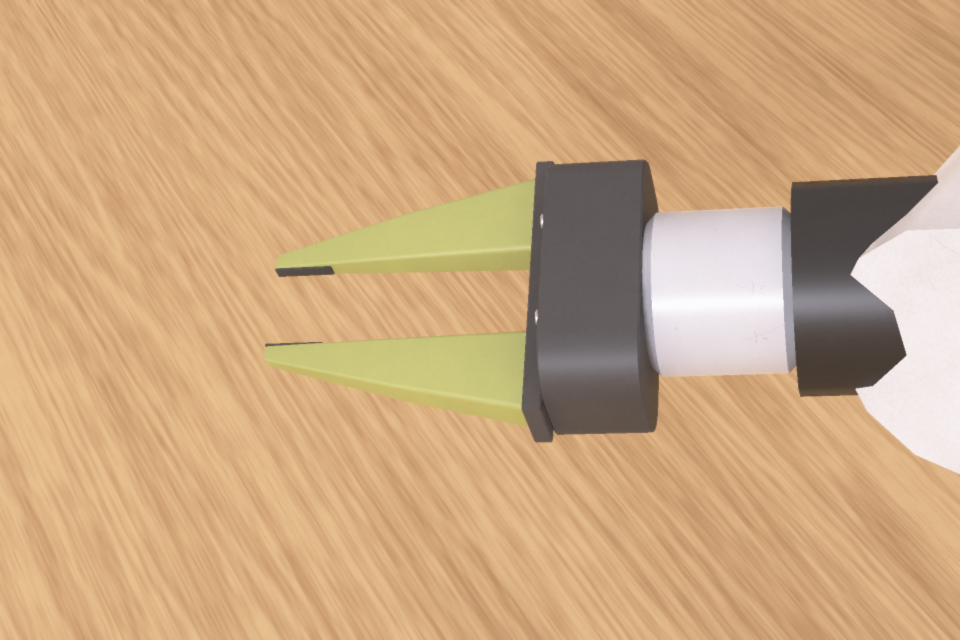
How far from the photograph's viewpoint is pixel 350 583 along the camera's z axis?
71.7 centimetres

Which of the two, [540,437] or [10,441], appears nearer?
[540,437]

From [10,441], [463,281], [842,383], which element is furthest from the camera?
[463,281]

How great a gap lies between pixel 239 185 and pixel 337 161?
0.053 metres

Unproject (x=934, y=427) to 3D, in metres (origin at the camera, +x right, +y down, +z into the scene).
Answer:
(0.134, 0.032, 0.545)

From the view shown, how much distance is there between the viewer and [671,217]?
0.566m

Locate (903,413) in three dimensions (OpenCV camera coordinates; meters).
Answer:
(0.125, 0.028, 0.550)

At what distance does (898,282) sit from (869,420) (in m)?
0.283

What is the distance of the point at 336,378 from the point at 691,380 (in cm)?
27.1

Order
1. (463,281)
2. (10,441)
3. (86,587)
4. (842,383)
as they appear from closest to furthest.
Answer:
(842,383), (86,587), (10,441), (463,281)

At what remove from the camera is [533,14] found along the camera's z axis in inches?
42.17

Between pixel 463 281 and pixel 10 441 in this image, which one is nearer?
pixel 10 441

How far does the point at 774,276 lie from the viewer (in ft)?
1.790

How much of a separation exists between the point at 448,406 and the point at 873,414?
5.09 inches

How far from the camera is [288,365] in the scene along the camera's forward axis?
1.933ft

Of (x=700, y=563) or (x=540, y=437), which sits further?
(x=700, y=563)

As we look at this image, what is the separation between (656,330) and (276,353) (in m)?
0.124

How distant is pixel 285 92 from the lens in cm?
99.8

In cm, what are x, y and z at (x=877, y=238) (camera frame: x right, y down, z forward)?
(11.5, -2.4, 53.6)

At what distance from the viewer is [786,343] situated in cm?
55.1

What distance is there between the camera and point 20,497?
75.0 centimetres

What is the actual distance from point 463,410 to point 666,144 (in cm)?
42.2

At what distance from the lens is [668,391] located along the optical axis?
2.662 feet
